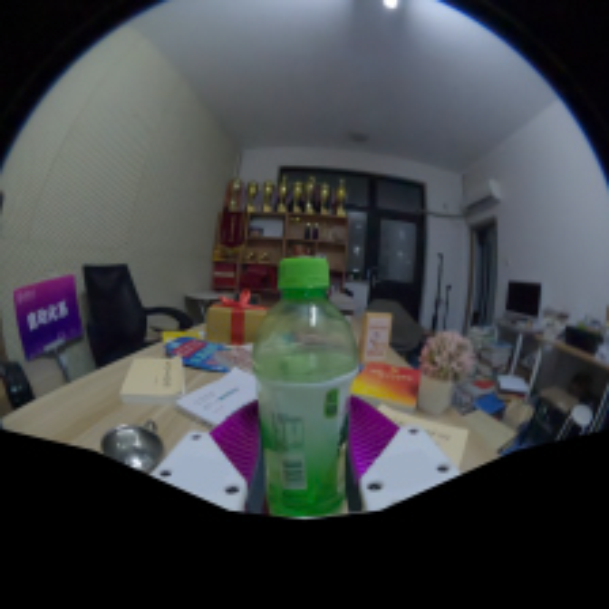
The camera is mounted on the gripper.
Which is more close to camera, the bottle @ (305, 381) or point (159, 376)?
the bottle @ (305, 381)
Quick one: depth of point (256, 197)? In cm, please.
~312.6 cm
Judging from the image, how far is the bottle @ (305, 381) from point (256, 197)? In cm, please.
~347.9 cm
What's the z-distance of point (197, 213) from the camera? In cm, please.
~241.2 cm
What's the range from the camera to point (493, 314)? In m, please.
~2.294 m
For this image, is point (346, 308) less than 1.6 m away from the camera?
no
